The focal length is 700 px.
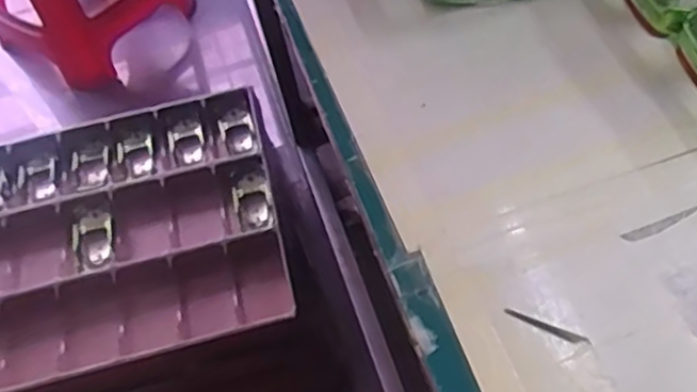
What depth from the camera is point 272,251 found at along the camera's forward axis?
3.379 feet

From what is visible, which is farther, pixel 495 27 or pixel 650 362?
pixel 495 27

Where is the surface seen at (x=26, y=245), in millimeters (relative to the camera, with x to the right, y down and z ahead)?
(-483, 75, 1099)

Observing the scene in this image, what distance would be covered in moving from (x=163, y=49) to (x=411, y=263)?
4.639 ft

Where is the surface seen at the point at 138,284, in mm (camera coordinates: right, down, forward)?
(-300, 128, 1034)

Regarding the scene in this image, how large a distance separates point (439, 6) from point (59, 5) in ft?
5.207

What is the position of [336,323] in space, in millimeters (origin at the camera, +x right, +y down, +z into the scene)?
(-18, 196, 1080)

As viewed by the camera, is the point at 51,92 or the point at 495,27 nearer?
the point at 495,27

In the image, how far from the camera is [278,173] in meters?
1.152

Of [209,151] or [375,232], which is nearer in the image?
[375,232]

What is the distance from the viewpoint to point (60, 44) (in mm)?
1583

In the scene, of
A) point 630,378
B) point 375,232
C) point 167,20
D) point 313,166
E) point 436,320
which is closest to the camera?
point 630,378

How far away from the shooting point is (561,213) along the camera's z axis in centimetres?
35.8

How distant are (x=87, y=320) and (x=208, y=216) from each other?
22.7cm

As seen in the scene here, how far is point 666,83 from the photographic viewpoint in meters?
0.394

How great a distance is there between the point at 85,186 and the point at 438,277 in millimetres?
939

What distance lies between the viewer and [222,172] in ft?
3.718

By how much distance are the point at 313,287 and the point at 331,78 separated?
27.37 inches

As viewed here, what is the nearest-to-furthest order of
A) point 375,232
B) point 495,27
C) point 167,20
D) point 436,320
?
point 436,320 → point 375,232 → point 495,27 → point 167,20

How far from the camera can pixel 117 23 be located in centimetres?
158.8

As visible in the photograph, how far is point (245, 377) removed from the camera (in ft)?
3.326

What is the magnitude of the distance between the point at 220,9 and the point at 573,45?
138.6 cm

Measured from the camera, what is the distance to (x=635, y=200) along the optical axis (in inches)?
14.02
